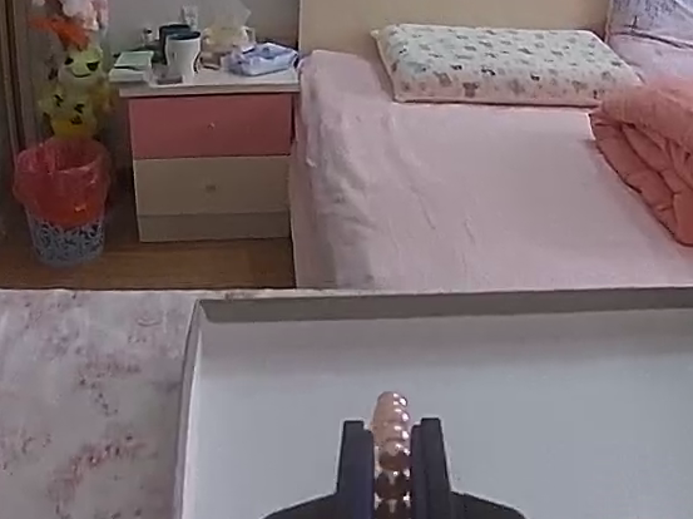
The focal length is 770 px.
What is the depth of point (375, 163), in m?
1.513
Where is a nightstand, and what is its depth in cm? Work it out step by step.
Position in the image: (208, 142)
Opposite edges: (208, 69), (212, 238)
Apparent span = sqrt((212 - 208)^2 + (238 - 69)^2) = 169 px
Actual span ≈ 46.2 cm
Distance = focal length * actual span / apparent span = 770 * 46.2 / 169 = 210.5 cm
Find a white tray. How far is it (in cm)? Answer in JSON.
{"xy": [668, 454], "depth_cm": 36.7}
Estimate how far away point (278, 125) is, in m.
1.973
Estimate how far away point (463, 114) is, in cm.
177.4
